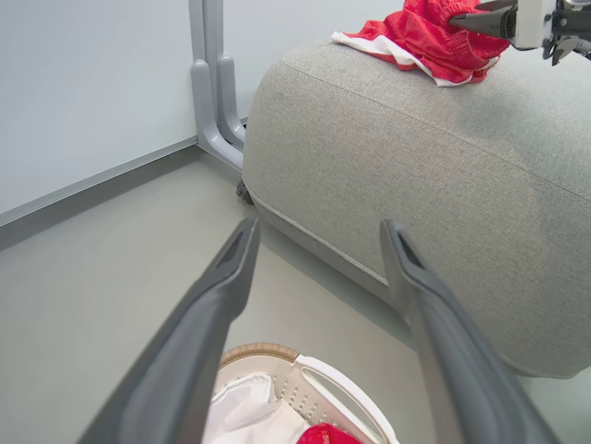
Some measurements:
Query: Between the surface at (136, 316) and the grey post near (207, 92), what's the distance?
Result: roughly 441 mm
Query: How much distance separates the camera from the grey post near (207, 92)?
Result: The camera is 618 mm from the grey post near (207, 92).
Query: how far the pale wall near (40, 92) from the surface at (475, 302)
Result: Straight line: 632 mm.
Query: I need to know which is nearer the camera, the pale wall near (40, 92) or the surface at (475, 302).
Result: The surface at (475, 302) is nearer.
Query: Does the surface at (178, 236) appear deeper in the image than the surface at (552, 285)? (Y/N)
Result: Y
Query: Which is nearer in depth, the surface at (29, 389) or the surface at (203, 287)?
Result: Going with the surface at (203, 287).
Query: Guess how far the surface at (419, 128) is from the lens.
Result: I'd say 314 mm.
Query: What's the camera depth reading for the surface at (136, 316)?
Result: Depth: 453 mm.
